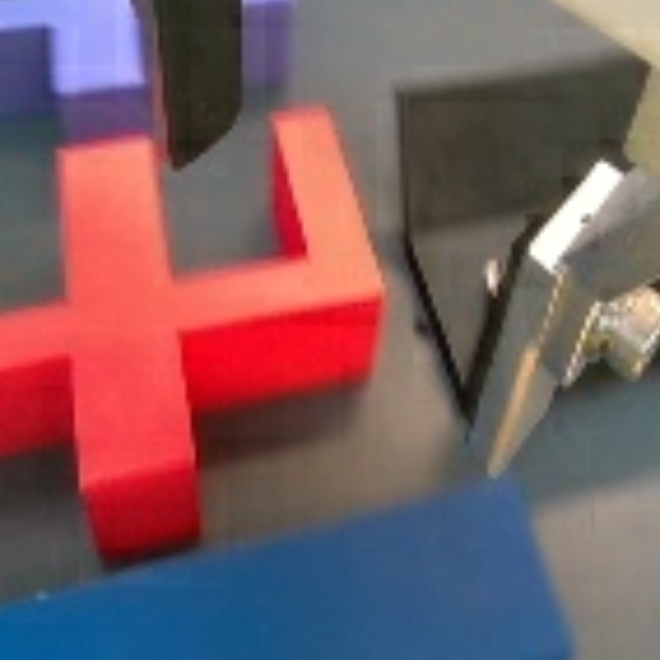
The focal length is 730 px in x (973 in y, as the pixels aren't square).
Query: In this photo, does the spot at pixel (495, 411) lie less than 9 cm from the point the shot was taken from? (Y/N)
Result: N
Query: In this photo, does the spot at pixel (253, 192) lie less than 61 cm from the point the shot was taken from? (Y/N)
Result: Y
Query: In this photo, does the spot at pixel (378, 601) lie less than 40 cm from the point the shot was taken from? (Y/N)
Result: Y
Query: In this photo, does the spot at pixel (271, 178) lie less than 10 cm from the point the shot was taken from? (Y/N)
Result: N
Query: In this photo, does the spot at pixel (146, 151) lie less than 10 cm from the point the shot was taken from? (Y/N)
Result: N
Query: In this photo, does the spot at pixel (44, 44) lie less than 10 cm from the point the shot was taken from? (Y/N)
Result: N
